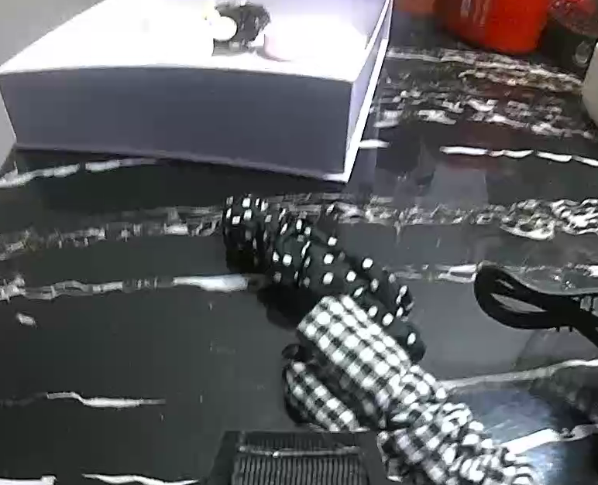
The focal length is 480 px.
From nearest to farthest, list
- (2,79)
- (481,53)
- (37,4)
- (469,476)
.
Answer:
(469,476) < (2,79) < (481,53) < (37,4)

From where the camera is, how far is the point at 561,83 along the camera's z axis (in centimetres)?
38.4

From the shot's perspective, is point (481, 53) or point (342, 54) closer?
point (342, 54)

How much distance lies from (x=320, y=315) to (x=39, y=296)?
5.25 inches

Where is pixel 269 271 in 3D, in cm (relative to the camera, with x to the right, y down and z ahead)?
(-1.1, 1.1, 18.3)

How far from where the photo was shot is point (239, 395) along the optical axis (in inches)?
6.39

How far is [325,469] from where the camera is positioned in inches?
3.44

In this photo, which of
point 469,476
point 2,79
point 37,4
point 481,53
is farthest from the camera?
point 37,4

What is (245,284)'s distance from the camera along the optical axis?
20.0 cm

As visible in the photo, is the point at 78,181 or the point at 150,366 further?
the point at 78,181

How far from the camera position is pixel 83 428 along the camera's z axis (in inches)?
5.92

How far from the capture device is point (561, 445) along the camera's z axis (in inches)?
5.77

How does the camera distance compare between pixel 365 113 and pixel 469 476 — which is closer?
pixel 469 476

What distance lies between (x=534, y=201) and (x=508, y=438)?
0.486ft

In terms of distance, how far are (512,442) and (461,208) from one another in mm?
127

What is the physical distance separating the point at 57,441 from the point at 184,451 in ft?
0.162

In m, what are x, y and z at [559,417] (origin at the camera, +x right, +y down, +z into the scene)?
(0.102, 0.064, 0.155)

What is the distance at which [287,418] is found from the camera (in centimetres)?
15.6

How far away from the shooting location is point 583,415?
0.508ft

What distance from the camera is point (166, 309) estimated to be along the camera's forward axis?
18.9cm

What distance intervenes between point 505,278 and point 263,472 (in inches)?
4.11

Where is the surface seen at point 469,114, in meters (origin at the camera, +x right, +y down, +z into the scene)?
(0.119, -0.094, 0.315)

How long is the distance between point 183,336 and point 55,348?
56mm
